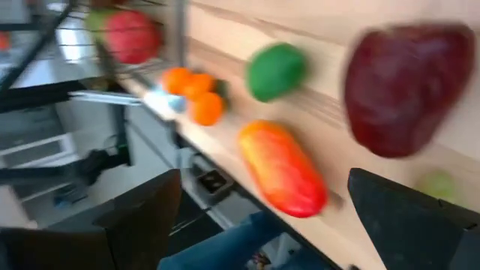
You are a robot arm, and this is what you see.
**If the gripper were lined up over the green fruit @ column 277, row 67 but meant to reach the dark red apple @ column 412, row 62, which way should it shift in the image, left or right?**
Right

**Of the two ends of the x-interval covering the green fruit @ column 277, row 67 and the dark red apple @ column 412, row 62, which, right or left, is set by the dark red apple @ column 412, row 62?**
Right

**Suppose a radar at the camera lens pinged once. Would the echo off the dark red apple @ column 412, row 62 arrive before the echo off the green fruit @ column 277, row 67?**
Yes

